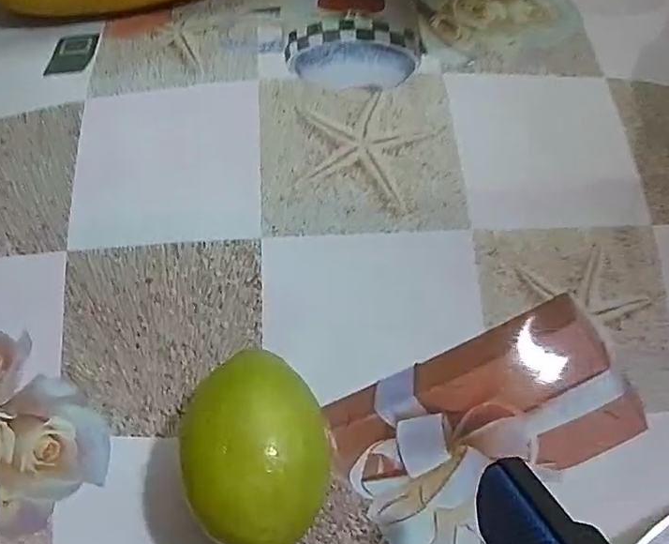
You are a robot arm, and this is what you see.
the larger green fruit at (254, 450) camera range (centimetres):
12.7
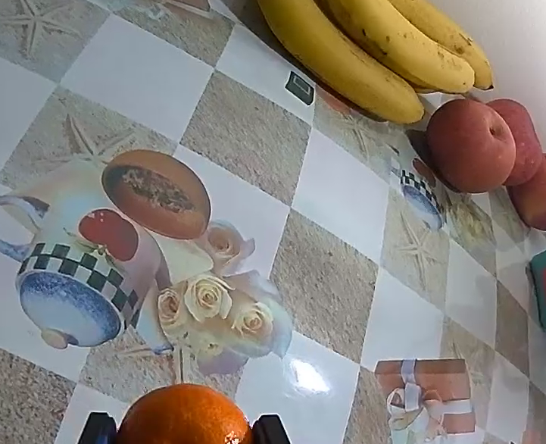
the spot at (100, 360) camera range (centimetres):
16.7
